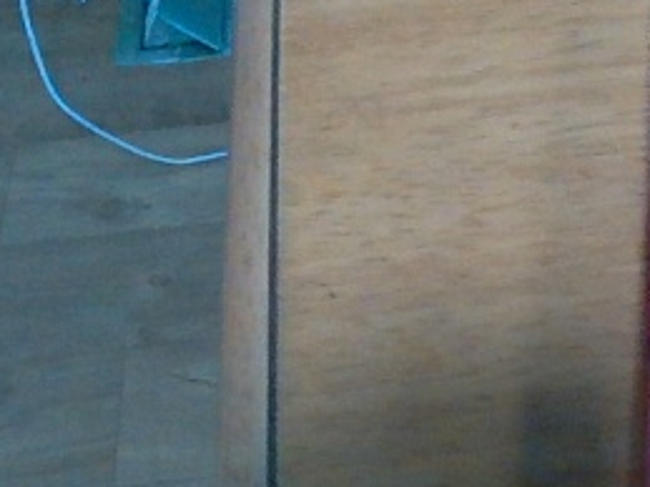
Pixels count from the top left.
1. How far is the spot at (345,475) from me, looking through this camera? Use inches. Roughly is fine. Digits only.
5
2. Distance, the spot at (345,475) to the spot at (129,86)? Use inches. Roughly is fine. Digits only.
33
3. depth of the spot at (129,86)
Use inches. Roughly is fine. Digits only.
37
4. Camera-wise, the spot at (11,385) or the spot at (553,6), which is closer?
spot at (553,6)
